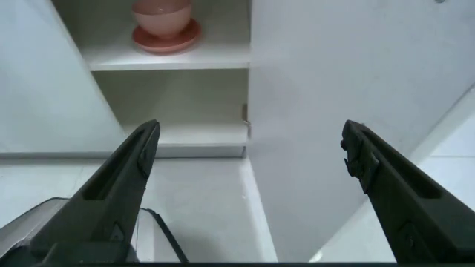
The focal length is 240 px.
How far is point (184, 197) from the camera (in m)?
0.754
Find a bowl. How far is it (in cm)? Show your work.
Pixel: (162, 15)
Endpoints: (136, 19), (189, 19)
Size in the image = 189 - 136 = 53 px
Real size ~ 11.8 cm
Depth = focal length * real size / size in the image = 240 * 11.8 / 53 = 53.4 cm
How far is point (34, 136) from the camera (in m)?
0.734
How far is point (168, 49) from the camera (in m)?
0.537
